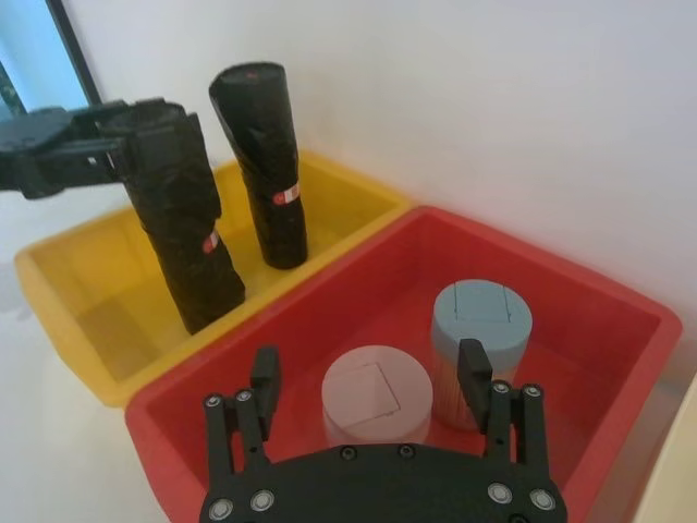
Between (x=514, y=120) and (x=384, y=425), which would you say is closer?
(x=384, y=425)

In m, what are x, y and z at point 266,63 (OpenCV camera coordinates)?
(-0.061, -0.142, 0.306)

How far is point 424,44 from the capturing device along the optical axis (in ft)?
0.909

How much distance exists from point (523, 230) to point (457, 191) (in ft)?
0.178

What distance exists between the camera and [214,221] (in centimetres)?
27.1

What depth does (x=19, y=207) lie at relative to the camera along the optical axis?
19.31 inches

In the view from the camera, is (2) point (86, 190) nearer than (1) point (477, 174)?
No

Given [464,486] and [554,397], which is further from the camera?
[554,397]

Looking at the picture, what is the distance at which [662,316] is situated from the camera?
0.226 metres

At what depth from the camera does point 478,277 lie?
29.7cm

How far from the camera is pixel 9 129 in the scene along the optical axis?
22.5 centimetres

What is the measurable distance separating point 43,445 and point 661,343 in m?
0.362

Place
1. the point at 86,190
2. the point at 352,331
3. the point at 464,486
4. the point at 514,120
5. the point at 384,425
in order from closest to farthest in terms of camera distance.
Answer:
1. the point at 464,486
2. the point at 384,425
3. the point at 514,120
4. the point at 352,331
5. the point at 86,190

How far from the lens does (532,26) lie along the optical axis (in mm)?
230

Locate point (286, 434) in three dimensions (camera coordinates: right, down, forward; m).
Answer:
(-0.038, 0.104, 0.257)

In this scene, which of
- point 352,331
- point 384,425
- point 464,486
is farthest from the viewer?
point 352,331

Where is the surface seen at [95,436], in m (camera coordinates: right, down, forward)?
(-0.161, 0.111, 0.268)

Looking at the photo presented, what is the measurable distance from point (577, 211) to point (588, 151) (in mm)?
38

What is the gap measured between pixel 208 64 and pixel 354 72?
20.8cm

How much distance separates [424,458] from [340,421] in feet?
0.246

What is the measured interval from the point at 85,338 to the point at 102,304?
0.123 meters

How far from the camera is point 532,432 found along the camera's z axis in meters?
0.133

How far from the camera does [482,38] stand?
250 millimetres
